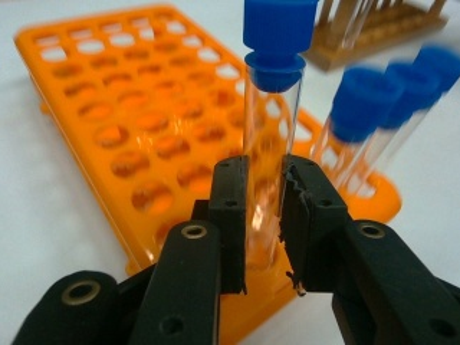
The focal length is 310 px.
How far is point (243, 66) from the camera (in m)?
0.21
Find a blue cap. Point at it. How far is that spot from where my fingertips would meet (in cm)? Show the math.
Where the fingertips would meet: pixel (261, 193), depth: about 11.4 cm
Blue cap: pixel (368, 94), depth: about 8.1 cm
Ahead = object depth - fingertip depth = 8.1 - 11.4 = -3.3 cm
Right of the fingertips: about 2.5 cm
Down from the fingertips: about -2.8 cm
Total distance = sqrt(ahead^2 + right^2 + down^2) = sqrt((-3.3)^2 + 2.5^2 + (-2.8)^2) = 5.0 cm
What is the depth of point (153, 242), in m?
0.12
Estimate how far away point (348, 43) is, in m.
0.32
